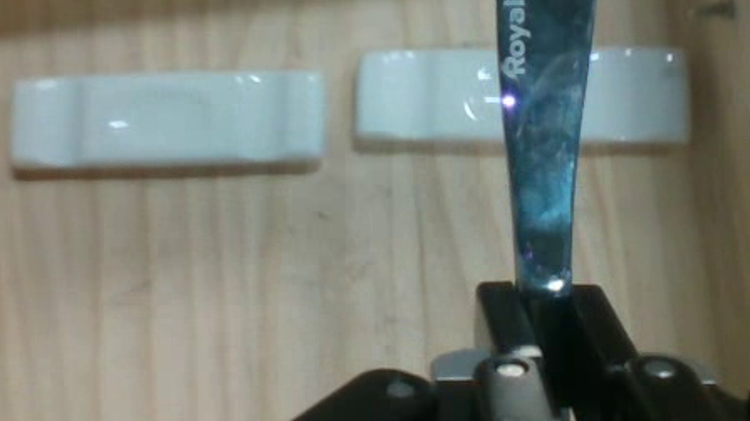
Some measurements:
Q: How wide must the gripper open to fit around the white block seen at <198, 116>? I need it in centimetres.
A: 3.4cm wide.
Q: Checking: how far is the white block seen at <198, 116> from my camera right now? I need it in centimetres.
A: Looks like 36.4cm.
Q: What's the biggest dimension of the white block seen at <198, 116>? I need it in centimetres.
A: I'd guess 11.4cm.
